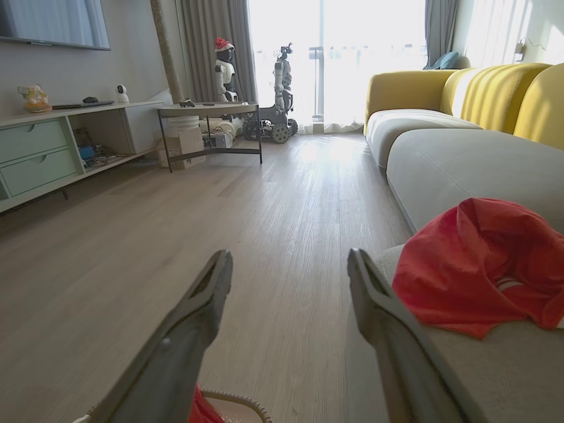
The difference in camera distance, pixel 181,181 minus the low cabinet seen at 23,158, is 0.68m.
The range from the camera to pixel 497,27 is 2.13m.
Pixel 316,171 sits 2.12m from the camera.
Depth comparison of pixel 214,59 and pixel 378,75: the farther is pixel 214,59.
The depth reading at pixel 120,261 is 1.14m.
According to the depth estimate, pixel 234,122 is 3.37m from the camera.
